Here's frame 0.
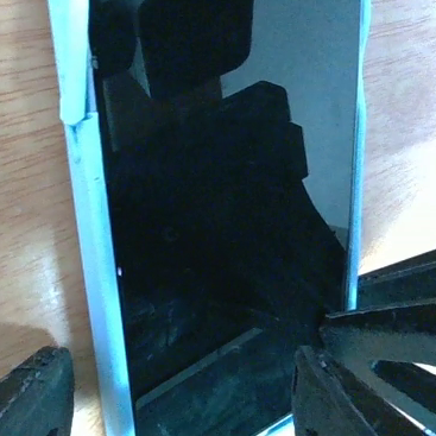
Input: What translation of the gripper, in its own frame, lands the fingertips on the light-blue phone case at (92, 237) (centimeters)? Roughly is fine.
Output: 2 centimetres to the left, 3 centimetres up and 0 centimetres forward
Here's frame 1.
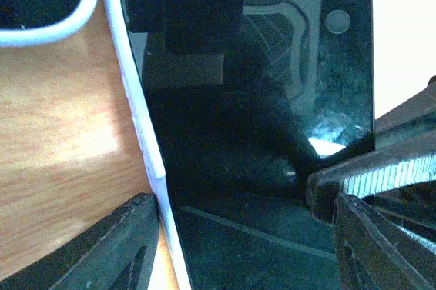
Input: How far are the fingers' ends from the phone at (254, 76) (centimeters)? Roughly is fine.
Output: 4 centimetres
